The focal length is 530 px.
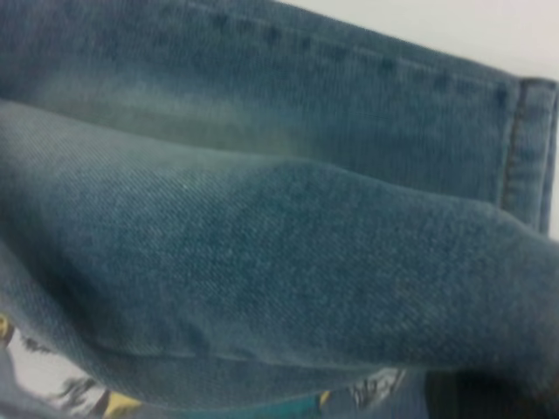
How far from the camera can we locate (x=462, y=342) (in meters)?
0.11

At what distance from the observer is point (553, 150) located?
0.27 meters

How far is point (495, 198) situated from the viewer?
0.862 feet

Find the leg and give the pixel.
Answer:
(279, 236)

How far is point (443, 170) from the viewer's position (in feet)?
0.87

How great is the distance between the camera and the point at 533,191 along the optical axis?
26.1 centimetres

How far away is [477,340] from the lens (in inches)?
4.28

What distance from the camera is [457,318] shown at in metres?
0.11
